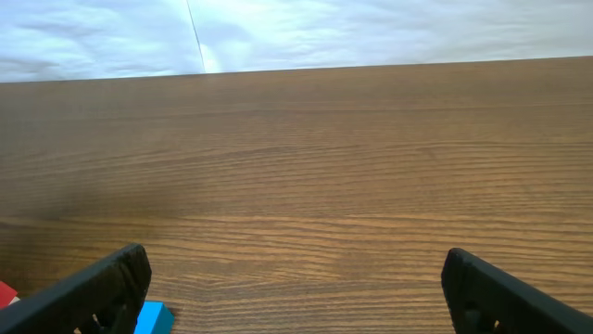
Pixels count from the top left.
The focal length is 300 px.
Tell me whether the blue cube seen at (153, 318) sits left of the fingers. Yes.
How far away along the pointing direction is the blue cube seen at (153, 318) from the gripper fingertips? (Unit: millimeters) Approximately 65 millimeters.
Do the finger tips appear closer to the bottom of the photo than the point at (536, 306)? No.
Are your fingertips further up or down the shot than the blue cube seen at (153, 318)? Up.
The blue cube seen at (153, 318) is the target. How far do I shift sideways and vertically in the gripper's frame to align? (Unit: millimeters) 104 millimeters to the left / 123 millimeters down.
